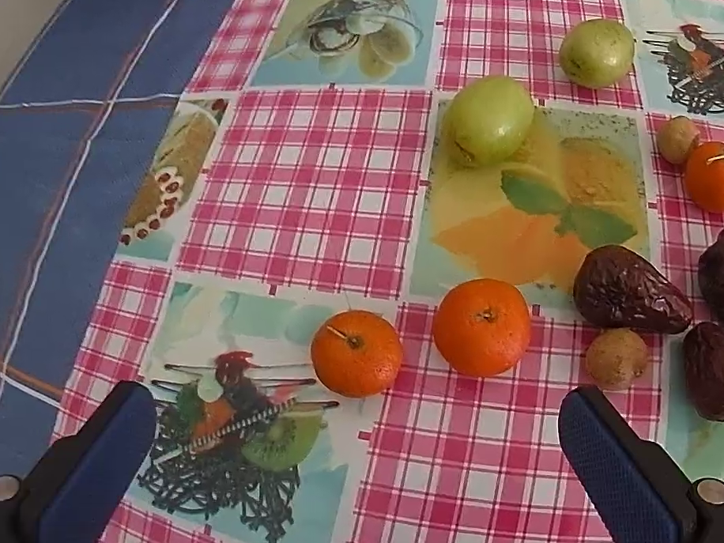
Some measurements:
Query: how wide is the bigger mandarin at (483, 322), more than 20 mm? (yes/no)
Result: yes
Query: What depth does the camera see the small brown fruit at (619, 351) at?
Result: 162 mm
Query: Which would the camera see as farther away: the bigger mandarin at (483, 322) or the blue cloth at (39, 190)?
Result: the blue cloth
